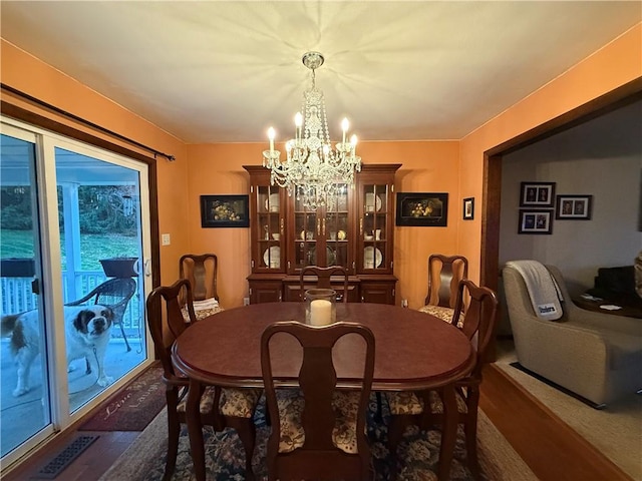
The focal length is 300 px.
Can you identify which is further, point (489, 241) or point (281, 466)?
point (489, 241)

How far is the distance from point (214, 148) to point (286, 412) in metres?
3.15

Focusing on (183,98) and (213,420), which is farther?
(183,98)

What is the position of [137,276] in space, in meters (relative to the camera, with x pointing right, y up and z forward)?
(-1.78, -0.35, 2.93)

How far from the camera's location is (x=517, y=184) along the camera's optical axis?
354cm

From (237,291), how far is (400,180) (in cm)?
242

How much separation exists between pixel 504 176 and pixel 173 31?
11.6 feet

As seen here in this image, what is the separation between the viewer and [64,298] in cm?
213

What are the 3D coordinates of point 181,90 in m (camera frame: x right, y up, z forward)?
(-1.04, 1.11, 2.22)

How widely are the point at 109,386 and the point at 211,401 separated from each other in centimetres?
154

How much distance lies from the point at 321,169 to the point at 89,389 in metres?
2.52

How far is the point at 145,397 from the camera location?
8.02 ft

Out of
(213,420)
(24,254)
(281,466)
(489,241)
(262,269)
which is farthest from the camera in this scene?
(262,269)

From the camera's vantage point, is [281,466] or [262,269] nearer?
[281,466]

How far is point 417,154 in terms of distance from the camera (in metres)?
3.58

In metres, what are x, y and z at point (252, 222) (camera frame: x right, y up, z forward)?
(-0.78, 0.20, 3.43)

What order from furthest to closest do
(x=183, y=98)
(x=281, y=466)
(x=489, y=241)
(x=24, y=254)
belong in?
(x=489, y=241) > (x=183, y=98) > (x=24, y=254) > (x=281, y=466)

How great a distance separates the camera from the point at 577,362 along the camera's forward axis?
7.73 ft

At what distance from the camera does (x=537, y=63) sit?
184 cm

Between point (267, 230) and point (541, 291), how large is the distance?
2881mm

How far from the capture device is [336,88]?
2209mm

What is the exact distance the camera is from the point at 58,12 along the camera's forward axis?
1.41 metres

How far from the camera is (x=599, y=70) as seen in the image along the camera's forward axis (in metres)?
1.70
